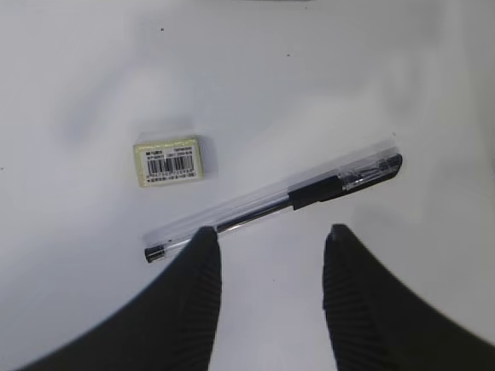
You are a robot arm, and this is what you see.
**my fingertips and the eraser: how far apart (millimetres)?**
approximately 107 mm

